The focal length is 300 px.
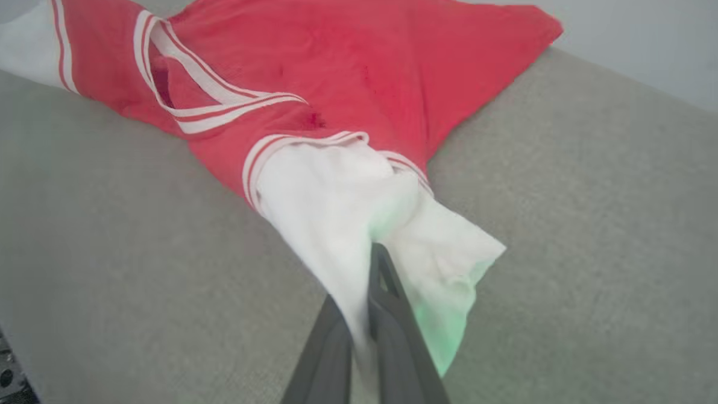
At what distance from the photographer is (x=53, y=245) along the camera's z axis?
0.739 ft

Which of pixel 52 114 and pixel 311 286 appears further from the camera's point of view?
pixel 52 114

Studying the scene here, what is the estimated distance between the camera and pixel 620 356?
161 mm

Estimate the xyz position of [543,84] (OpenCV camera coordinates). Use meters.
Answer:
(0.164, -0.105, 0.259)

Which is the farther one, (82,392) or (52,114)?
(52,114)

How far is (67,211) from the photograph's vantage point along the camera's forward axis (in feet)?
0.768

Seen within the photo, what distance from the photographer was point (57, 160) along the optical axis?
0.258 m

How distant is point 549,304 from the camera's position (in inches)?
6.87

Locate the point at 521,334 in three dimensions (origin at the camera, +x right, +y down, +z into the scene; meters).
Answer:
(0.093, 0.077, 0.168)

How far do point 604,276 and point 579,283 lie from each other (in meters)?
0.019

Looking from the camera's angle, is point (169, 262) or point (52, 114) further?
point (52, 114)

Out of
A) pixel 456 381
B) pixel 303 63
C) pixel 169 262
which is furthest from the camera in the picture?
pixel 303 63

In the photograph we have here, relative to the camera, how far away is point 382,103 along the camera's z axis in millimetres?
227

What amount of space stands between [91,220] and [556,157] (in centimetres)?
36.8

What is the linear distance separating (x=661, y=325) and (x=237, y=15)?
0.416m

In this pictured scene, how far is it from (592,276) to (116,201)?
1.141ft

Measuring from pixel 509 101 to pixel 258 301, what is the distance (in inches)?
9.99

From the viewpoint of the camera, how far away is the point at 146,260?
0.682 ft

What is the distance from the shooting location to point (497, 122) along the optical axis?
0.794 feet

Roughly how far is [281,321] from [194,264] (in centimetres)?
7.5

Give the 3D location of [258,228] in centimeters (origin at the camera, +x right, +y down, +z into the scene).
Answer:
(-7.0, 1.8, 20.5)

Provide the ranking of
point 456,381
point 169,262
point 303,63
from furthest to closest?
point 303,63
point 169,262
point 456,381

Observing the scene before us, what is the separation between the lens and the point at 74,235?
225mm
